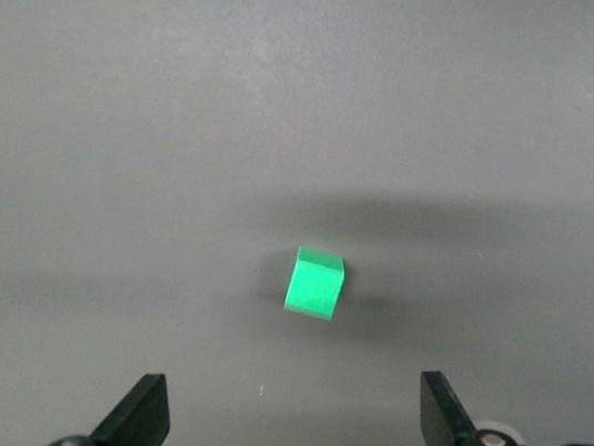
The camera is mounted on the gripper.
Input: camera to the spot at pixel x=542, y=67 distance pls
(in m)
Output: 0.287
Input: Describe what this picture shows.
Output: A small green cube sits on a plain grey surface, with two black gripper fingers visible at the bottom edge.
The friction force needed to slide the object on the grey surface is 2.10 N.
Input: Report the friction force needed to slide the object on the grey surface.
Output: 2.10 N
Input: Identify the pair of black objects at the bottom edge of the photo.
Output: They are the fingers of a gripper.
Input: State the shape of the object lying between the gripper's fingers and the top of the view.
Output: It is shaped like a cube.
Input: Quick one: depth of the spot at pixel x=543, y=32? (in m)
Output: 0.282
